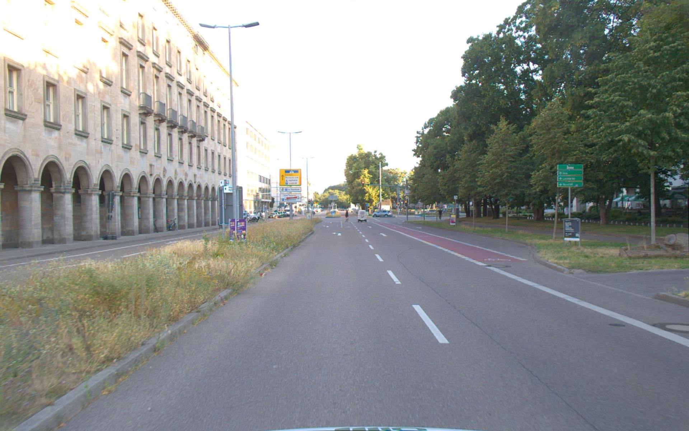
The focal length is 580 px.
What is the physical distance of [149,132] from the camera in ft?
157

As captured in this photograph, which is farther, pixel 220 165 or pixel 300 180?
pixel 220 165

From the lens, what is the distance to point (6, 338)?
536cm

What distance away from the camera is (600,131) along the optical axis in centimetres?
2134

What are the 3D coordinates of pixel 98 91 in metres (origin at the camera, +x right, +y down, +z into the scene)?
(-16.50, -7.52, 37.98)

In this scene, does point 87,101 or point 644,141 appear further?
point 87,101

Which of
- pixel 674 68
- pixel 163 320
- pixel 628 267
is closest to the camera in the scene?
pixel 163 320

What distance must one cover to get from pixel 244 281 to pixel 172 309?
144 inches

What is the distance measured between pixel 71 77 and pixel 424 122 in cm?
5269

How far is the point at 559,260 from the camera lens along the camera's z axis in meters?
17.7

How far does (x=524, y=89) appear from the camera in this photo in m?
50.3

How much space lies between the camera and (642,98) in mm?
20327

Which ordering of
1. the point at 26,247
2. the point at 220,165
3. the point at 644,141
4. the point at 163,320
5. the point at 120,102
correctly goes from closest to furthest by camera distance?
the point at 163,320 < the point at 644,141 < the point at 26,247 < the point at 120,102 < the point at 220,165

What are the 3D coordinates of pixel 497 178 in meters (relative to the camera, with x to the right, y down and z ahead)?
(9.72, -2.10, 38.27)

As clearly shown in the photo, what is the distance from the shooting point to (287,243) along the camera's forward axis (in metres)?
23.1

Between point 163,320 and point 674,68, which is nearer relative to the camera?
point 163,320

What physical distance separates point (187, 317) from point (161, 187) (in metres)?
46.0

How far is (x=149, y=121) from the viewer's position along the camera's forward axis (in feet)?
158

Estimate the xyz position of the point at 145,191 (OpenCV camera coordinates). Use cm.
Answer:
(-1696, -158, 4796)

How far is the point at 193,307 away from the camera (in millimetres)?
8231

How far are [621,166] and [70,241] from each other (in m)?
33.7

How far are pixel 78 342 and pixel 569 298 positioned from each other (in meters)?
8.71

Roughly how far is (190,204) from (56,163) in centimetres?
3031
